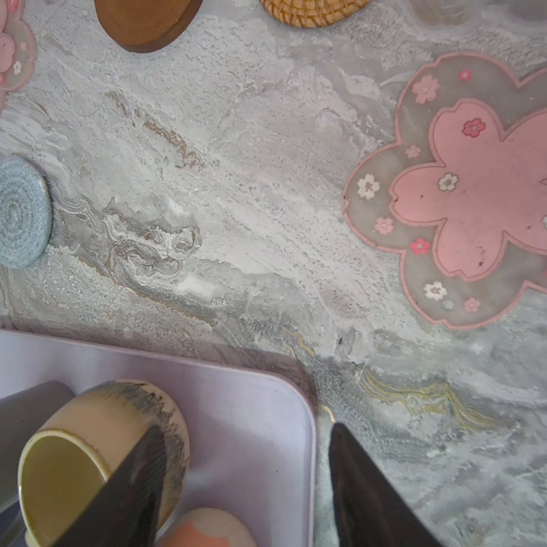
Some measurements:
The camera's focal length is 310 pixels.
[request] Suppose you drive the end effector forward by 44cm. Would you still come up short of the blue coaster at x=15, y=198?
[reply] no
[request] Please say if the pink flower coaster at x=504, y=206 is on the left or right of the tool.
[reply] right
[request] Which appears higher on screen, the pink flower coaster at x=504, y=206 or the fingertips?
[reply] the pink flower coaster at x=504, y=206
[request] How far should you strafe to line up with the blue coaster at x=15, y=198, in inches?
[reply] left by 9.2in
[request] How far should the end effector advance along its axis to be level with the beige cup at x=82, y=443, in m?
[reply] 0.055m
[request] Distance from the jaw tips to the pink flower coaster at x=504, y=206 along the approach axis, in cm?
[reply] 11.3cm
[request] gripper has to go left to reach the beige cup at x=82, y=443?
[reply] yes
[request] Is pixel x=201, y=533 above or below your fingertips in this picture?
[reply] below
